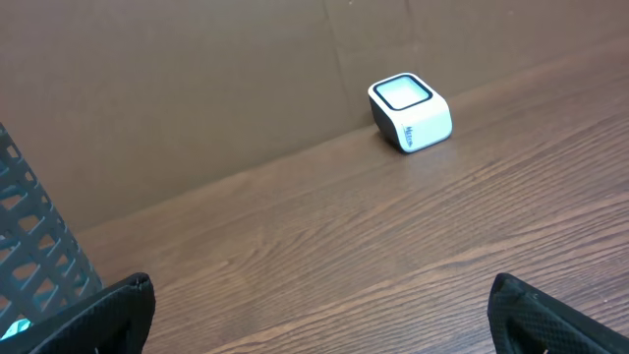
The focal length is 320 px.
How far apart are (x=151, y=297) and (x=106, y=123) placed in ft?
1.939

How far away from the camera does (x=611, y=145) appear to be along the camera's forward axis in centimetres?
37.4

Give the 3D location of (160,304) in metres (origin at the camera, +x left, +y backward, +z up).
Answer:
(0.182, -0.371, -0.147)

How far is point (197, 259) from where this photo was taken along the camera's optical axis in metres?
0.427

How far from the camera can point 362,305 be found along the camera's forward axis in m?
0.290

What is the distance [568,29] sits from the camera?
628mm

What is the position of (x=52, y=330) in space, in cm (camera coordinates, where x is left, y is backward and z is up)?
(5.3, -6.3, -3.0)

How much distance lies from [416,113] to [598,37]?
1.628ft

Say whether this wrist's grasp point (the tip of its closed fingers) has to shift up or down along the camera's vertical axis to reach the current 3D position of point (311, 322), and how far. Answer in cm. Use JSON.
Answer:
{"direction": "down", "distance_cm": 9.7}

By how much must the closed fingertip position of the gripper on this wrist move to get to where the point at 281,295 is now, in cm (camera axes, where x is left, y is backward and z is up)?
(3.5, -23.3, -8.6)

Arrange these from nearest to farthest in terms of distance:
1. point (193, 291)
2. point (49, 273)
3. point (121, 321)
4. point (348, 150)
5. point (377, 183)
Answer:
point (121, 321), point (49, 273), point (193, 291), point (377, 183), point (348, 150)

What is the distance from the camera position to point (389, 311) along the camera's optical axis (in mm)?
277

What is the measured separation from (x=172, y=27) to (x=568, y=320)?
60.8cm

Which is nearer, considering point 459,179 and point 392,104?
point 459,179

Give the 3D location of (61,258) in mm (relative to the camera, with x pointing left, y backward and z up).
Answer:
(220, -273, -68)

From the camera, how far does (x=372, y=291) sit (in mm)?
300

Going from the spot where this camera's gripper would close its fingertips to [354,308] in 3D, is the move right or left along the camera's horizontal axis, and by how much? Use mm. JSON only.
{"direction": "right", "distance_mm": 36}

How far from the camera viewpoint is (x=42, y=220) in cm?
25.3

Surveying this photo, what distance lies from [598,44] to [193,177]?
0.859m

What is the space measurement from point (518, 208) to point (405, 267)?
5.46 inches

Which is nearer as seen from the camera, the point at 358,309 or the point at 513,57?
the point at 358,309

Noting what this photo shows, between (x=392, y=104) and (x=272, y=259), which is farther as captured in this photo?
(x=392, y=104)

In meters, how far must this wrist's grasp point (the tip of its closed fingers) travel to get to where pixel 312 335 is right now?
0.210

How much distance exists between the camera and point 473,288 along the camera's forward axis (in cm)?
27.2

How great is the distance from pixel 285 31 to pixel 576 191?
475 mm

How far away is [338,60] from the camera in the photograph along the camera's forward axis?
1.917 feet

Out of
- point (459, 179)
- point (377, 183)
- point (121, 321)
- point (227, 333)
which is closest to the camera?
point (121, 321)
